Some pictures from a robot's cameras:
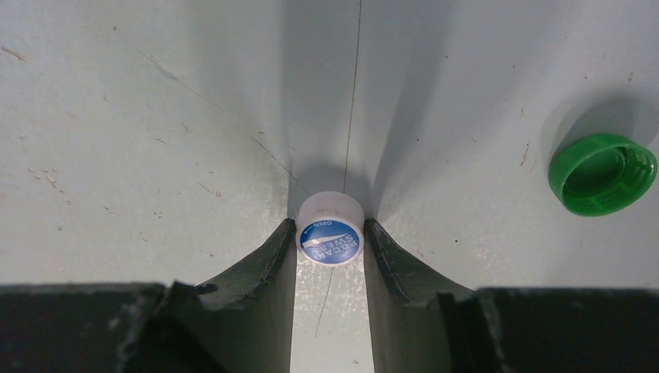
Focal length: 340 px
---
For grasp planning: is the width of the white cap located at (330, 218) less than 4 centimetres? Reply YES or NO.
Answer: YES
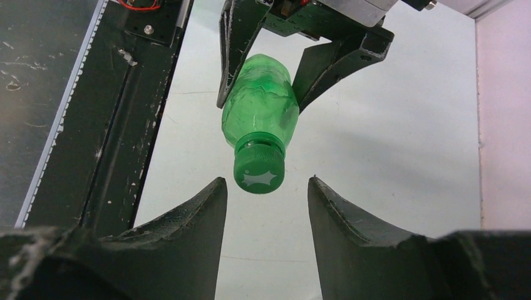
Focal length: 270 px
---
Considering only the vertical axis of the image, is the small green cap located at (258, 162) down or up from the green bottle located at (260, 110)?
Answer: down
